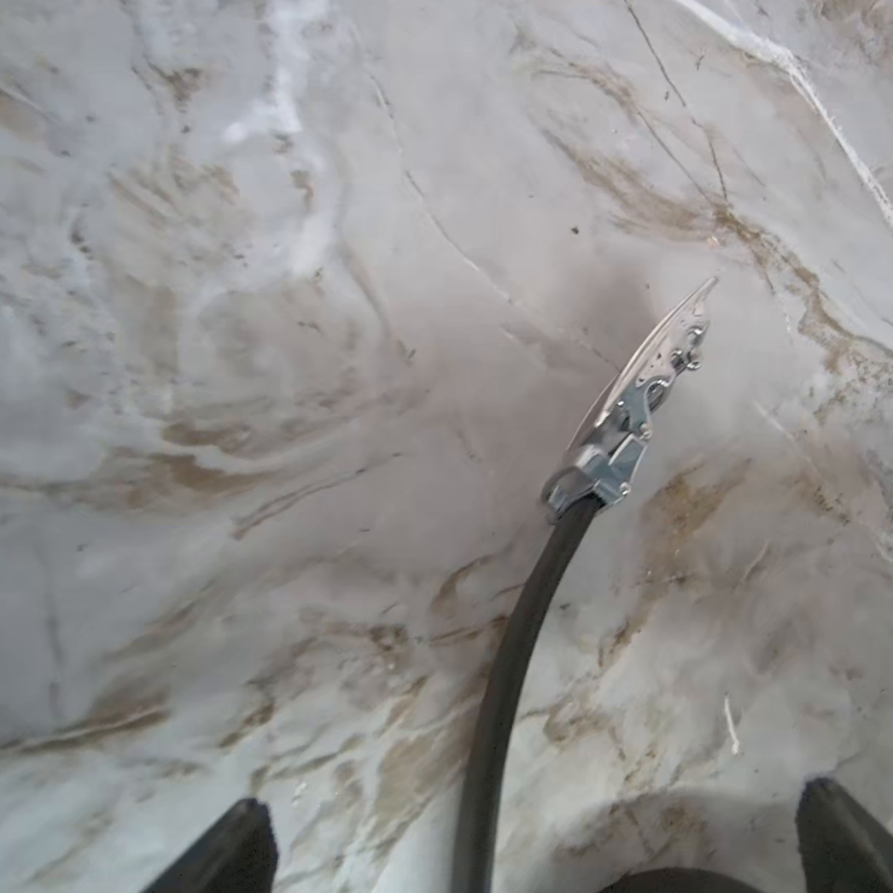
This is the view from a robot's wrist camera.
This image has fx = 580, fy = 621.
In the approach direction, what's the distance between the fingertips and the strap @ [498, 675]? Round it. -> approx. 0.07 meters
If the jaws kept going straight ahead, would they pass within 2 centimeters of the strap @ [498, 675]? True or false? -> false
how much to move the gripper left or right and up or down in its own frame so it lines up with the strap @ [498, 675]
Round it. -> 0.01 meters left; 0.04 meters down
